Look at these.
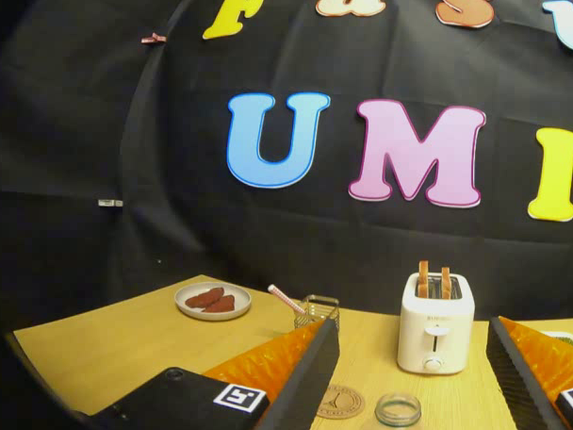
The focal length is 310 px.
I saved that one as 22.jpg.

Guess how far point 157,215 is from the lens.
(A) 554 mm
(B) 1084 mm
(B)
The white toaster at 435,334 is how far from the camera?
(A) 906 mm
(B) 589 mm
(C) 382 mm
(C)
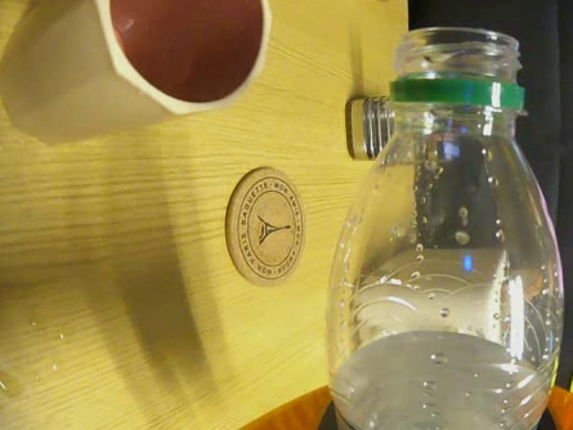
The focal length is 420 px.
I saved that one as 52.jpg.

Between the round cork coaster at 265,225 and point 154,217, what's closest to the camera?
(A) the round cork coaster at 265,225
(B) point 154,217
(B)
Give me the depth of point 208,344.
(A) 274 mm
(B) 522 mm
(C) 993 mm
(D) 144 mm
(A)
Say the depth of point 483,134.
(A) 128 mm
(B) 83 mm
(B)
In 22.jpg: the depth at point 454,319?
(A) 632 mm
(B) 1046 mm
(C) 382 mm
(C)
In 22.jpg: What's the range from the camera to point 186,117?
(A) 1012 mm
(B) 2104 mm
(A)
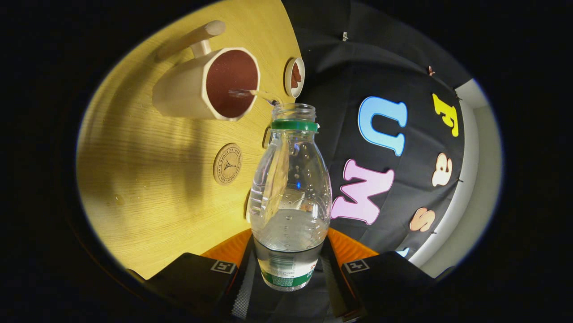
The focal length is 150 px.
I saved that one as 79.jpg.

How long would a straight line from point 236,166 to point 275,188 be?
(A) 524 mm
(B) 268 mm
(B)
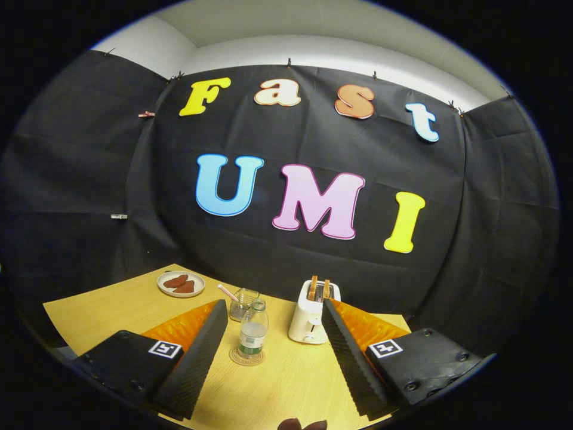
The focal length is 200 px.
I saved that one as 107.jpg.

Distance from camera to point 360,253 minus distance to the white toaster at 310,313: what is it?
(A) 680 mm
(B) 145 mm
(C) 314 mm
(C)
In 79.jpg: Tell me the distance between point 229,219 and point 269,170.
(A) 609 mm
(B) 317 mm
(B)
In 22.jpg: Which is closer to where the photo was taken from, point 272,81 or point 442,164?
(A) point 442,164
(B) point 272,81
(A)
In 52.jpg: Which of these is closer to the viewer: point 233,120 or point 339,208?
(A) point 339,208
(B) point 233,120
(B)
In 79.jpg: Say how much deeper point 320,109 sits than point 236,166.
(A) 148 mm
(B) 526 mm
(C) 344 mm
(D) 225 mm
(C)
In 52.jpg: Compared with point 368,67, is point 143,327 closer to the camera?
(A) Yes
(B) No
(A)
